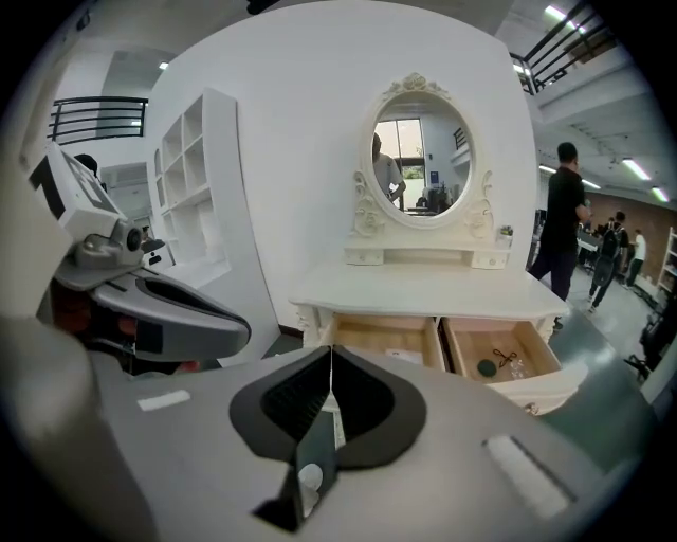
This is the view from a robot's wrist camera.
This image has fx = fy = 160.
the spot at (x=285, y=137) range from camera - 0.706 metres
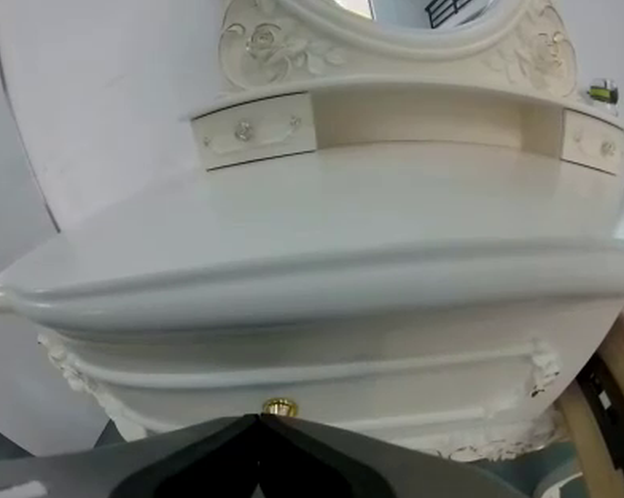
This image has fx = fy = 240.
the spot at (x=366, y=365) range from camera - 0.107 metres
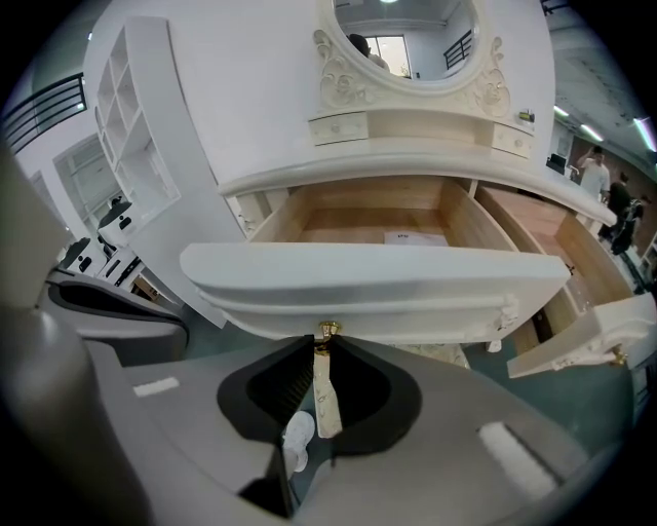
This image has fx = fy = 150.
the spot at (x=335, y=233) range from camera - 0.296 metres
